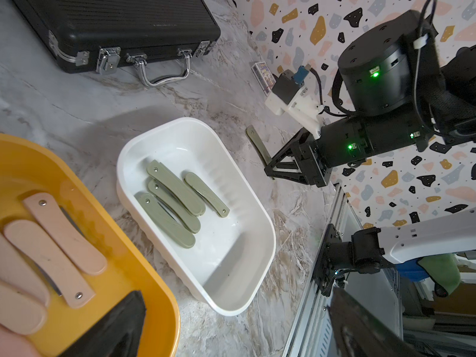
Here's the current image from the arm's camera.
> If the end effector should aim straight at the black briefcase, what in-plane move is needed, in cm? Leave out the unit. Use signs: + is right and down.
[-15.2, -14.0]
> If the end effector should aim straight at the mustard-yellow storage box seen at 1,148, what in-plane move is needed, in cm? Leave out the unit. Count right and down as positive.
[-19.1, -4.0]
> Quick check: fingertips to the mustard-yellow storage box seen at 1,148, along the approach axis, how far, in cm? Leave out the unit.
9.6
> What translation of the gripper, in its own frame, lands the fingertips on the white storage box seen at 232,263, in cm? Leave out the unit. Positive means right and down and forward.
[-0.7, 17.3, 18.3]
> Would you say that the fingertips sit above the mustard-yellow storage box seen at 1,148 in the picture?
no
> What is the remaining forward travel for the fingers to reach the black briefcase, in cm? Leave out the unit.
24.6
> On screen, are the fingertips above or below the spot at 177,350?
above
